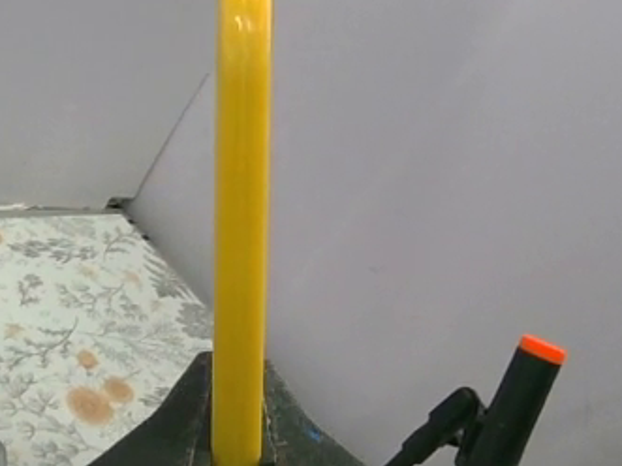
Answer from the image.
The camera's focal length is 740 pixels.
Q1. Let me know the depth of pixel 179,200.
A1. Around 90.0 cm.

Q2. Is pixel 232,416 nearer to the camera than pixel 335,326, or the other way round?
A2. Going with pixel 232,416.

Q3. distance camera pixel 448,96
A3. I'd say 74.0 cm.

Q4. Range to pixel 288,196?
A4. Approximately 82.9 cm.

Q5. From where the camera stands, is pixel 40,450 or pixel 393,320 closer?
A5. Pixel 40,450 is nearer.

Q6. How far does pixel 335,326 sit from pixel 288,196?
A6. I'd say 15.3 cm.

